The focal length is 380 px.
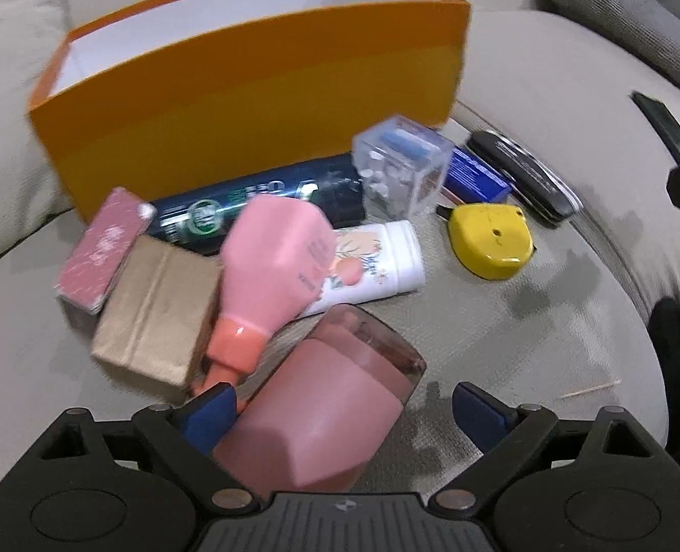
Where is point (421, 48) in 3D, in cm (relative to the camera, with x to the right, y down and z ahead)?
(5.6, -15.9, 22.8)

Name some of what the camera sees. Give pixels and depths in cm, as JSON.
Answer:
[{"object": "pink cup", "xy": [323, 416], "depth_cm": 13.9}, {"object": "open orange box", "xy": [252, 94], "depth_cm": 20.5}, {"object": "pink carton", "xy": [103, 247], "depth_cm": 15.0}, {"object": "pink bottle", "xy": [272, 263], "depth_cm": 16.9}, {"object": "dark shampoo bottle", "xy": [229, 205], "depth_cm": 21.5}, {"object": "brown carton", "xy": [160, 309], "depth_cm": 15.3}]

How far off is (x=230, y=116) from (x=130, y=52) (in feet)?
0.70

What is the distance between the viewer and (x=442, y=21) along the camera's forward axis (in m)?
0.22

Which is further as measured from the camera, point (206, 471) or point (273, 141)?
point (273, 141)

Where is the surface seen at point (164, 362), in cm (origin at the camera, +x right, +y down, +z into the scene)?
(-7.4, 3.5, 14.5)

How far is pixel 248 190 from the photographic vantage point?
0.713ft

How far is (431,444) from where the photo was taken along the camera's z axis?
6.82 inches

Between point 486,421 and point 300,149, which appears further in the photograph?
point 300,149

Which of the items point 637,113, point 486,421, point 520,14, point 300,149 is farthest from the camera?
point 520,14

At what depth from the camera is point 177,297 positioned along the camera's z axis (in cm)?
15.8

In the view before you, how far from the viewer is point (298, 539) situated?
0.160ft

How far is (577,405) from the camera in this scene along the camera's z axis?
0.18 metres

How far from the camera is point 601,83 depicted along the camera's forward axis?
1.318 feet

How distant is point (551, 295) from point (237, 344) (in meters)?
0.19

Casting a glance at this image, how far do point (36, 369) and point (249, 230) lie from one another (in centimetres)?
18.1

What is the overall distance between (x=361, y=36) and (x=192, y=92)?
10.7cm

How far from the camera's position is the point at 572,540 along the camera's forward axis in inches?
1.61
